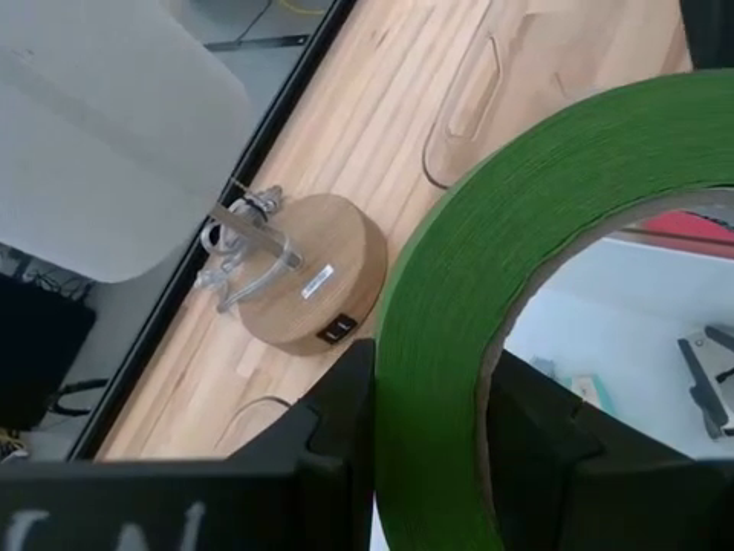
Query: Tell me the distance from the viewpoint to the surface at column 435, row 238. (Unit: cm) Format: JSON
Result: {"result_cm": 9.5}
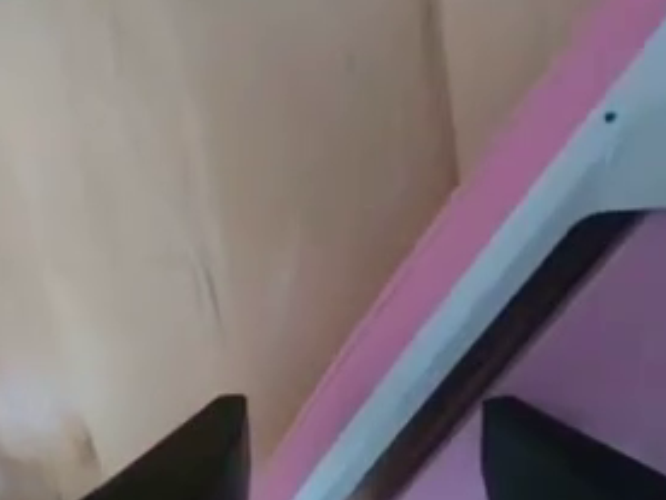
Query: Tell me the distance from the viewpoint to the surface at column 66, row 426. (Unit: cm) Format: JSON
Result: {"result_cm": 19.1}
